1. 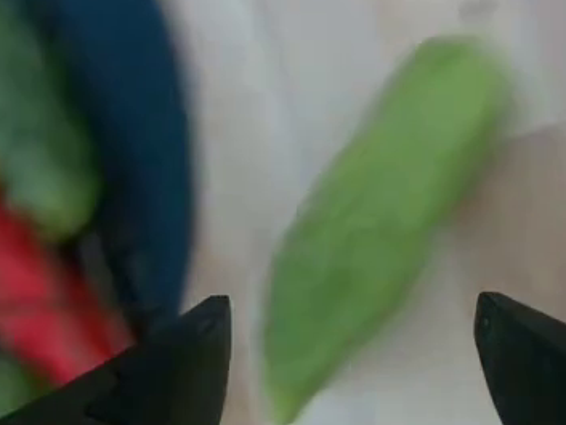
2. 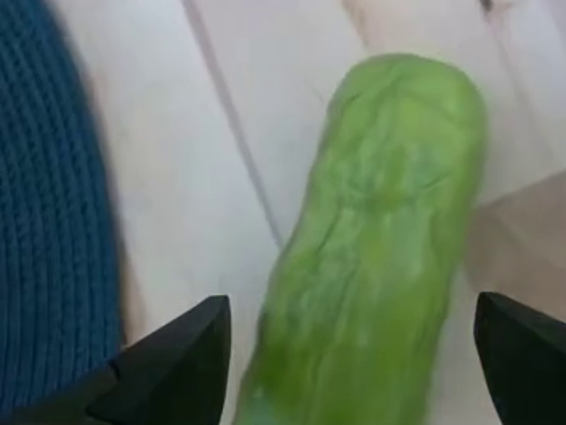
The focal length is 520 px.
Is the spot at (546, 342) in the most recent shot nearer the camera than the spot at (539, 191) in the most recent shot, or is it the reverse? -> the spot at (546, 342) in the most recent shot
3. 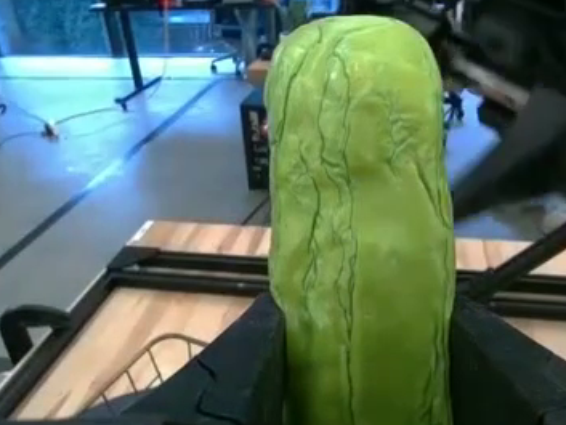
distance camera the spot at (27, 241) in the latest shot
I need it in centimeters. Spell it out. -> two hundred sixty-six centimetres
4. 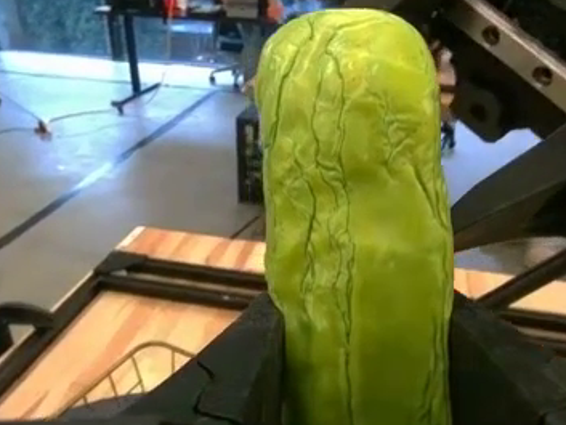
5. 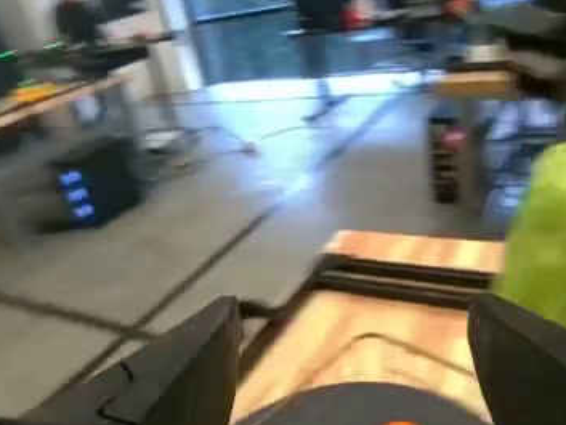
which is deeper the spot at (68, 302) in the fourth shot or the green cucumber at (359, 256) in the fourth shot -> the spot at (68, 302) in the fourth shot
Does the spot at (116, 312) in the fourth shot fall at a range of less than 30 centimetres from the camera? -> no
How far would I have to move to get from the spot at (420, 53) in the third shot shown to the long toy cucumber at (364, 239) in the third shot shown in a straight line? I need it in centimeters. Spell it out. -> four centimetres
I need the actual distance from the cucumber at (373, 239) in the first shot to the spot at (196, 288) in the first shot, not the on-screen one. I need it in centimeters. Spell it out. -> nine centimetres
